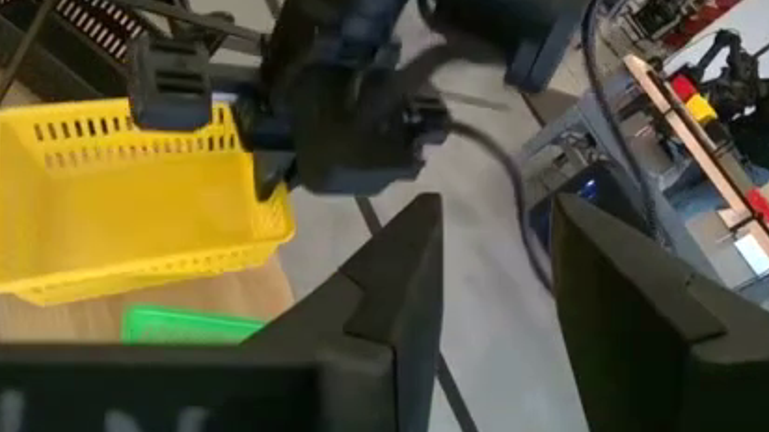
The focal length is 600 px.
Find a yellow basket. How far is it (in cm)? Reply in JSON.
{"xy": [123, 207], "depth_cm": 41.1}
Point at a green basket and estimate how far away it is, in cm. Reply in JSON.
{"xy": [153, 324], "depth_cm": 36.0}
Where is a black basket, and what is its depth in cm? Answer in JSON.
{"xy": [82, 30], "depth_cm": 52.6}
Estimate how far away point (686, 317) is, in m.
0.063
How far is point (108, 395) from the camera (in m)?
0.033
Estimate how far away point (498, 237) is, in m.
2.470
